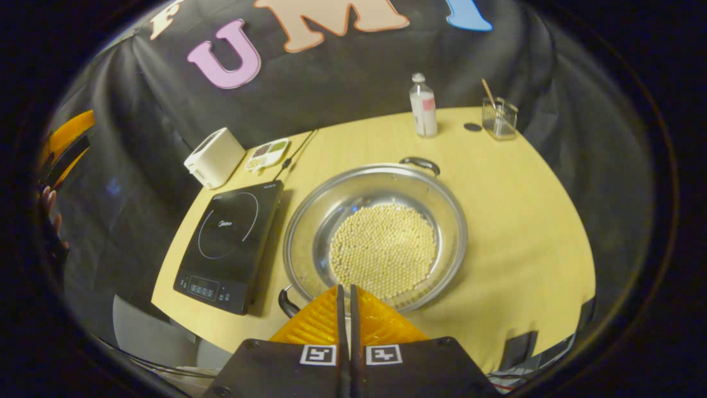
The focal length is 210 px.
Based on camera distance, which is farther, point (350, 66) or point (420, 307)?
point (350, 66)

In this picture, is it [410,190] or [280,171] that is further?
[280,171]

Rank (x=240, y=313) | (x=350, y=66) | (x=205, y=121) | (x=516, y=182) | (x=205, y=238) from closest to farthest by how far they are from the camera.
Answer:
1. (x=240, y=313)
2. (x=516, y=182)
3. (x=205, y=238)
4. (x=350, y=66)
5. (x=205, y=121)

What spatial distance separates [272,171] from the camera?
614mm

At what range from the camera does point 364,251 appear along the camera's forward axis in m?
0.342

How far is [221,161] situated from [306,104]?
38.4 centimetres

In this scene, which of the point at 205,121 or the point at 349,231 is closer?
the point at 349,231

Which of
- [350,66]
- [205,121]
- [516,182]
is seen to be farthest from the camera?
[205,121]

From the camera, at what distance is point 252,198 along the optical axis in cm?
44.7

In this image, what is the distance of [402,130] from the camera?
57.0cm

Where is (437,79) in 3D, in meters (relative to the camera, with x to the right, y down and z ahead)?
(0.270, -0.428, 0.502)

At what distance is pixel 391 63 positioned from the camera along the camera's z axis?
0.479 meters

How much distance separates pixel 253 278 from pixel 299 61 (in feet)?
2.176

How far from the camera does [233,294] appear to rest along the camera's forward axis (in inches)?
11.15

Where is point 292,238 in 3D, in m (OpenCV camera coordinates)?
(-0.101, 0.074, 0.323)

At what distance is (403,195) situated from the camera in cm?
36.8

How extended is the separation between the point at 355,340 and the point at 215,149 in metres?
0.769

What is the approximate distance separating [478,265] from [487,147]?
343mm

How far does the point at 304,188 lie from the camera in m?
0.512

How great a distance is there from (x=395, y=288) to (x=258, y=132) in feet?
2.527

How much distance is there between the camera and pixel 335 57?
471mm

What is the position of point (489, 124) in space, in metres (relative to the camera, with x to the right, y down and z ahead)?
(0.371, -0.232, 0.436)
